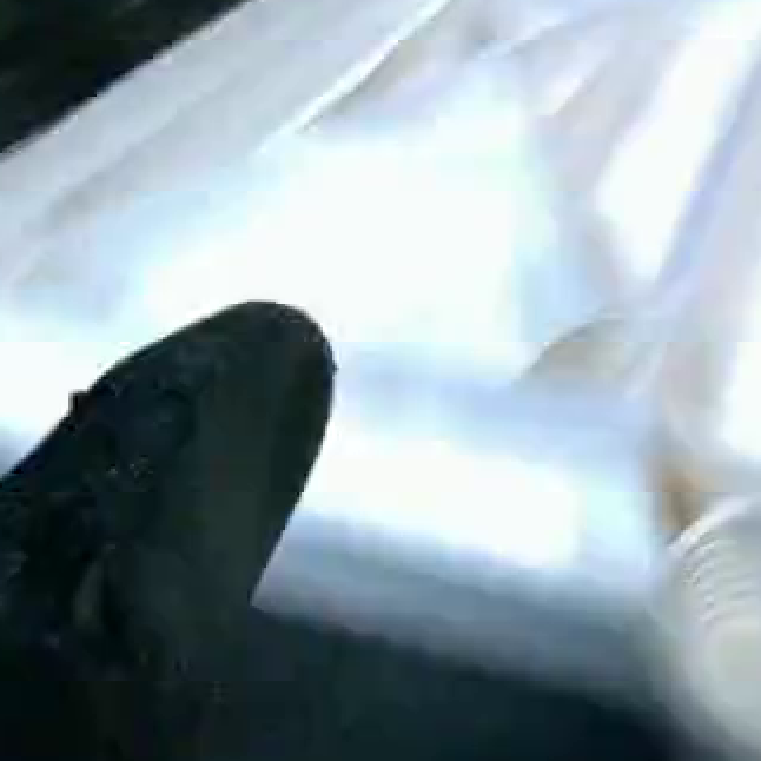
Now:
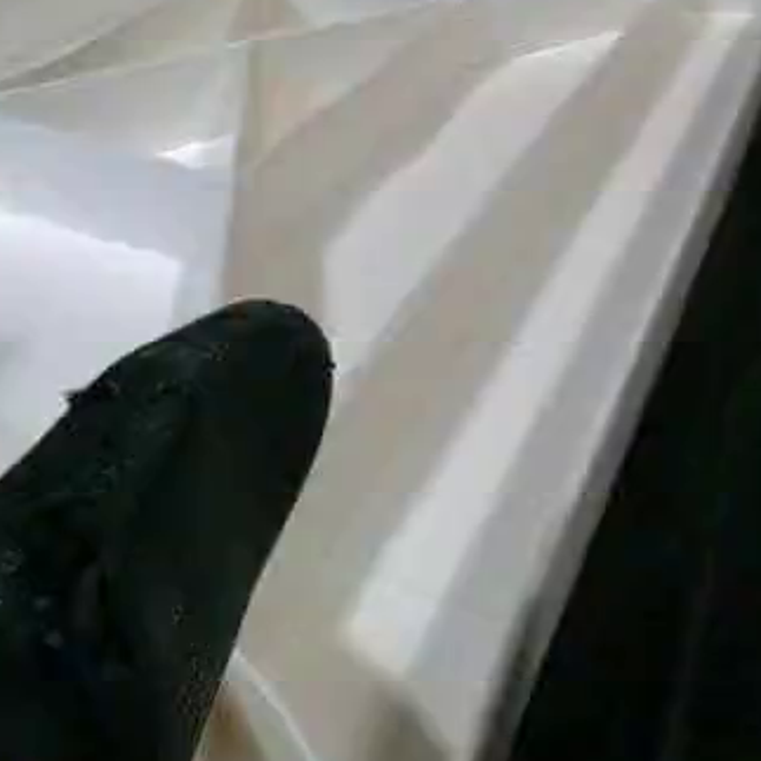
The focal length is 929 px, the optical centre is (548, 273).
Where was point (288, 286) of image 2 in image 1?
[583, 229]
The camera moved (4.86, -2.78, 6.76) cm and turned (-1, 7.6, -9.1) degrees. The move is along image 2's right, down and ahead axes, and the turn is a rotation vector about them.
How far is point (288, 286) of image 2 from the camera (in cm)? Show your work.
In image 1: (583, 229)
Lens distortion: small
With the camera's turn undone = (583, 229) rotated by (1, -7.6, 9.1) degrees = (468, 209)
Parallax in x = 468 − 288 = 180 px
Pixels from centre = 468 − 548 = -80 px
Depth = (focal length × move right − pixels from centre × move ahead) / parallax = (929 × 4.86 − (-80) × 6.76) / 180 = (4514.94 − (-540.8)) / 180 = 5055.74 / 180 = 28.1 cm
